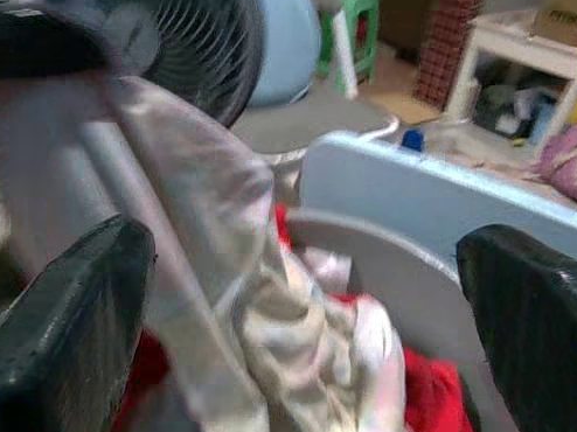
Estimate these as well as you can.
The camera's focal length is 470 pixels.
Prompt: Which is further off, the spot at pixel [349, 208] or the hanging whitish garment at [236, 287]?
Response: For the spot at pixel [349, 208] versus the hanging whitish garment at [236, 287], the deeper object is the spot at pixel [349, 208].

Prompt: Give the range difference of the spot at pixel [325, 220] relative to the spot at pixel [209, 243].
Response: The distance from the camera to the spot at pixel [325, 220] exceeds that to the spot at pixel [209, 243] by 21.5 cm.

Prompt: Has the spot at pixel [370, 324] got more than 59 cm of space between it and the camera? Reply YES or NO.
Response: NO

Prompt: How far apart, point to point, are the spot at pixel [241, 311] and the hanging whitish garment at [236, 287]?
Response: Measured point to point, the spot at pixel [241, 311] and the hanging whitish garment at [236, 287] are 2.2 cm apart.

Prompt: Compute the depth of the spot at pixel [241, 311] in camera coordinates.
Response: The camera sees the spot at pixel [241, 311] at a depth of 28.3 cm.

Prompt: Depth reading at the spot at pixel [428, 200]?
Response: From where the picture was taken, the spot at pixel [428, 200] is about 45.5 cm away.

Prompt: The spot at pixel [103, 276] is how far from the camera?
Response: The camera sees the spot at pixel [103, 276] at a depth of 7.3 cm.

